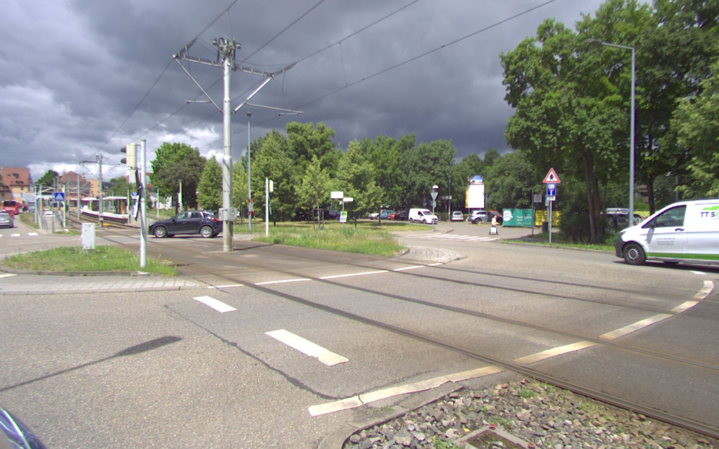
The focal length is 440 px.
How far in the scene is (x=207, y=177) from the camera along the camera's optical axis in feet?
200

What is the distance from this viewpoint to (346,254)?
1499 cm

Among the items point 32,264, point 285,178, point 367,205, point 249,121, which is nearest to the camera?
point 32,264

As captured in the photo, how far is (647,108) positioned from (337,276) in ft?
69.6

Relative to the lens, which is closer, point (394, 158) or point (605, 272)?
point (605, 272)

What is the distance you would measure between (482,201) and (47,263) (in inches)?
2190

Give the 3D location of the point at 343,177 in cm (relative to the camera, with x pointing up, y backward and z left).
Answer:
(446, -4323, 150)

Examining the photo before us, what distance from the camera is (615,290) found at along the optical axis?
303 inches

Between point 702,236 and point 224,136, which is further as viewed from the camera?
point 224,136

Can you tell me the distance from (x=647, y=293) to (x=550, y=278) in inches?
80.1

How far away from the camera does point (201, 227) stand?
88.5 ft

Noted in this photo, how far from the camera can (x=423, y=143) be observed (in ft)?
209

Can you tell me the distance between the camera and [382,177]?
1885 inches

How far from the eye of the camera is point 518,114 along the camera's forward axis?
2476 centimetres

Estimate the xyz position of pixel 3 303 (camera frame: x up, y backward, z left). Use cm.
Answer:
(-127, -754, 590)

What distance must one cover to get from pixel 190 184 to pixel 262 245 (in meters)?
53.8

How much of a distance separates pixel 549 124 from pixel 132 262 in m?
21.1

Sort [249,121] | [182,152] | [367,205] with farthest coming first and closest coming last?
[182,152], [367,205], [249,121]

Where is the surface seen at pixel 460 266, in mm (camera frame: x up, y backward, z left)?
(-1070, -11694, -2669)

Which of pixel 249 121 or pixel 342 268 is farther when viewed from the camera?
pixel 249 121

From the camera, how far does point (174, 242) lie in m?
22.9

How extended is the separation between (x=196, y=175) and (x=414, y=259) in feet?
194

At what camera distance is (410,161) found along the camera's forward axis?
62.0m
